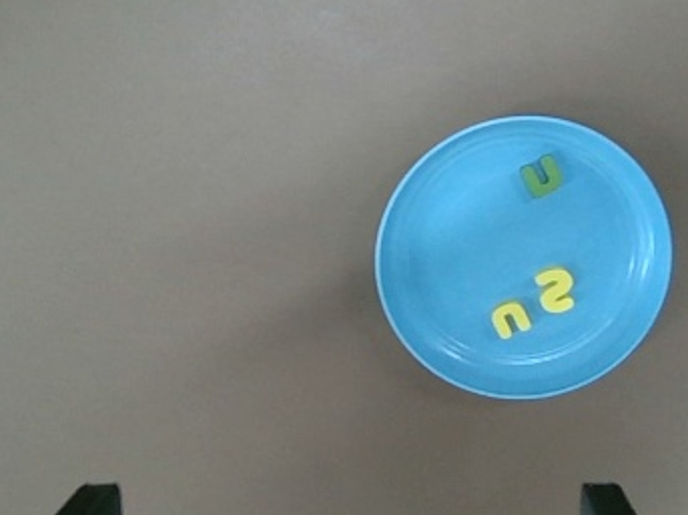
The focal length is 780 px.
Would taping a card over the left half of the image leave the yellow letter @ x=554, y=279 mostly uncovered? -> yes
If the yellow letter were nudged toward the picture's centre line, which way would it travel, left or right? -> left
